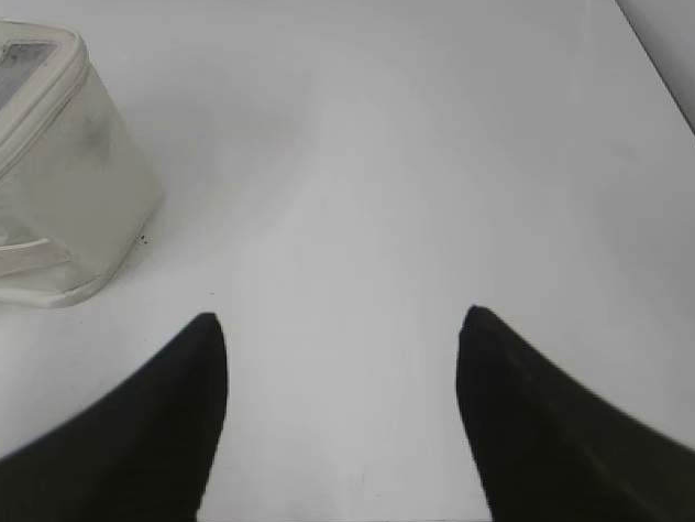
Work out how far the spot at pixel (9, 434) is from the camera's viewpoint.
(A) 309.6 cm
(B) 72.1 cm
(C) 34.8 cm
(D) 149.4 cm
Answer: (C) 34.8 cm
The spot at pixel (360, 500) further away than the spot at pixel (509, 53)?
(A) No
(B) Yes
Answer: (A) No
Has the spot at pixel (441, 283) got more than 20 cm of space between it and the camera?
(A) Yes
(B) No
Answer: (A) Yes
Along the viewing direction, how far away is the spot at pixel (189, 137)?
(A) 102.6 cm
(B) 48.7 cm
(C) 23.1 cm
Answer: (B) 48.7 cm
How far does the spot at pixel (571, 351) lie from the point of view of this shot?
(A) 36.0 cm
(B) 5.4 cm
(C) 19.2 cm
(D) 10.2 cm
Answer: (A) 36.0 cm
